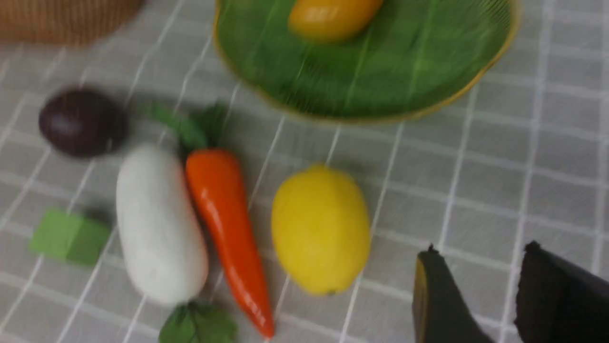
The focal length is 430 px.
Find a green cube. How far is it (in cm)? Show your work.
Location: (68, 239)
Edge pixels: (63, 260), (76, 214)
Apparent span = √((76 - 63)² + (260 - 214)²) = 48 px
True span ≈ 3.3 cm
Distance from the camera = focal length · true span / apparent span = 430 · 3.3 / 48 = 29.6 cm
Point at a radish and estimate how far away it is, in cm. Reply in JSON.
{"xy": [159, 230], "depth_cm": 27.9}
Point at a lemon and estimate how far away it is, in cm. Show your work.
Location: (320, 224)
Edge pixels: (317, 164), (324, 294)
Apparent span = √((324 - 317)² + (294 - 164)²) = 130 px
True span ≈ 8.6 cm
Distance from the camera = focal length · true span / apparent span = 430 · 8.6 / 130 = 28.4 cm
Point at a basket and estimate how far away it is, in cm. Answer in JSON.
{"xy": [43, 22], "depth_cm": 42.6}
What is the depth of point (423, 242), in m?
0.312
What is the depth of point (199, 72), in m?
0.401
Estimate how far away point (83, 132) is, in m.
0.327
